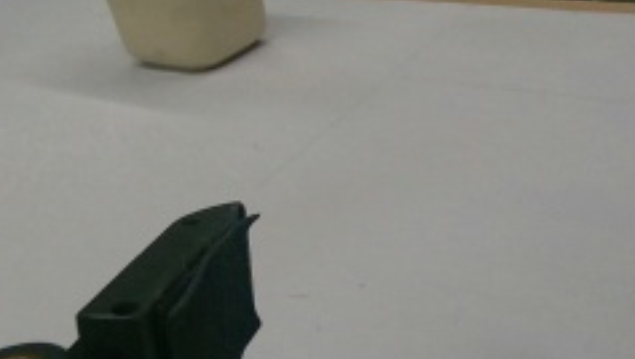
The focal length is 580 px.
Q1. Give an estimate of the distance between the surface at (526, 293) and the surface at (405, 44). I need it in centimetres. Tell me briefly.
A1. They're about 25.2 centimetres apart.

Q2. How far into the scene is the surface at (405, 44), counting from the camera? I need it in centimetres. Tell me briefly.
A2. 40.2 centimetres or so.

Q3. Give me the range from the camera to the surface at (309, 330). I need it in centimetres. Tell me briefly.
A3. It's roughly 18.8 centimetres from the lens.

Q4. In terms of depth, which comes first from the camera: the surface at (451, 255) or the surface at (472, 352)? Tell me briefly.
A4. The surface at (472, 352) is closest.

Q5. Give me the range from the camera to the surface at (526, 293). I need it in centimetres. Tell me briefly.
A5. 18.6 centimetres or so.

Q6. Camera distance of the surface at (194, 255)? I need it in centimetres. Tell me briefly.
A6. That's 8.0 centimetres.

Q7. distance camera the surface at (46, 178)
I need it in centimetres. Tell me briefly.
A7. About 30.6 centimetres from the camera.

